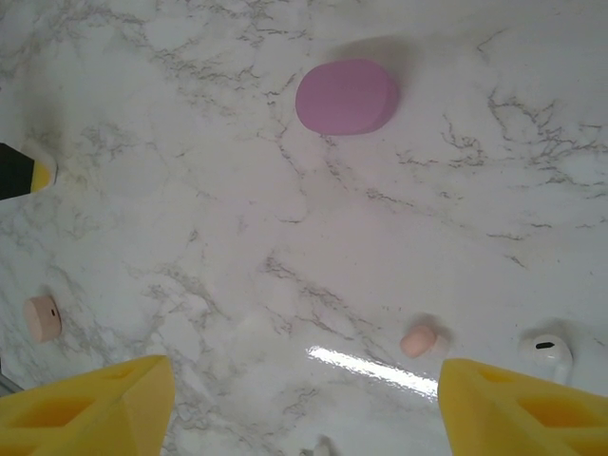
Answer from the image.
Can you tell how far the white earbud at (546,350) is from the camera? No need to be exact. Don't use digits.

One hundred eighty millimetres.

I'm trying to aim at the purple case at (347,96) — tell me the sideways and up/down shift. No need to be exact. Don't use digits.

Right twenty-three millimetres, up forty-nine millimetres.

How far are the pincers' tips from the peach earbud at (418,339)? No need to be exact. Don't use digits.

One hundred forty-one millimetres.

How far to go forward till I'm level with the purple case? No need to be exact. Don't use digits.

One hundred fifty-five millimetres.

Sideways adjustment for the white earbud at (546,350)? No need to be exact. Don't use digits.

Right one hundred seventeen millimetres.

